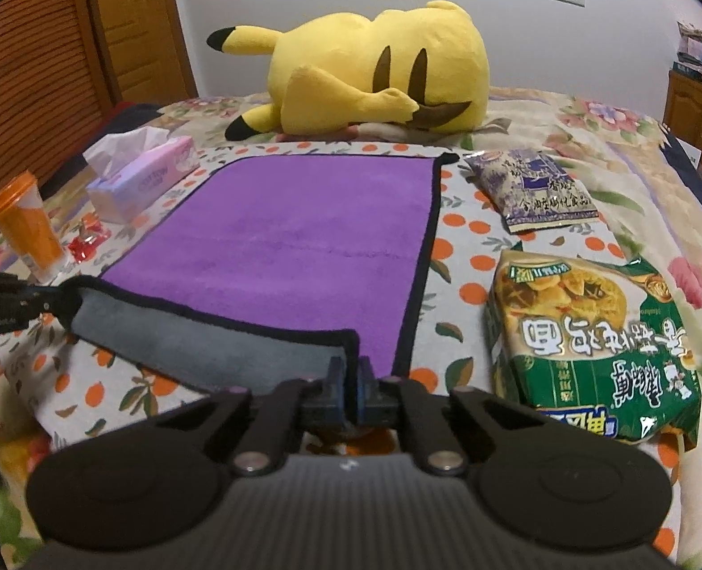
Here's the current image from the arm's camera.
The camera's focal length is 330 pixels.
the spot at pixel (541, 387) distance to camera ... 12 cm
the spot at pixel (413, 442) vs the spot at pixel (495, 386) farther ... the spot at pixel (495, 386)
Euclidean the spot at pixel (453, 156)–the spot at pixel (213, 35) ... 52 cm
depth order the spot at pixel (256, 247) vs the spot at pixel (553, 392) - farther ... the spot at pixel (256, 247)
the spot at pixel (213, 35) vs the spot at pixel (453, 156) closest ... the spot at pixel (453, 156)
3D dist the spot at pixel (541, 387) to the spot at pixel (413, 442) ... 9 cm
